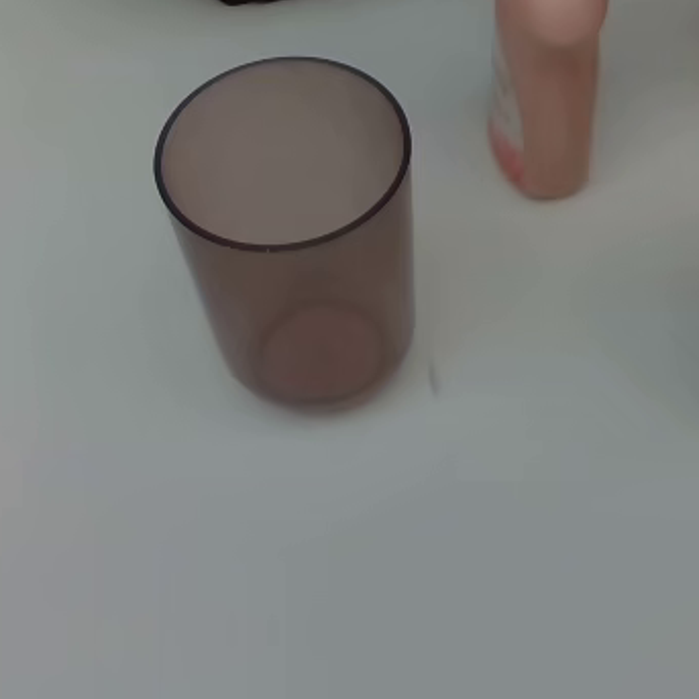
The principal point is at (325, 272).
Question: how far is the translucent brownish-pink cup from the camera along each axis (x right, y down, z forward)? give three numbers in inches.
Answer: (-0.5, -1.4, 15.0)

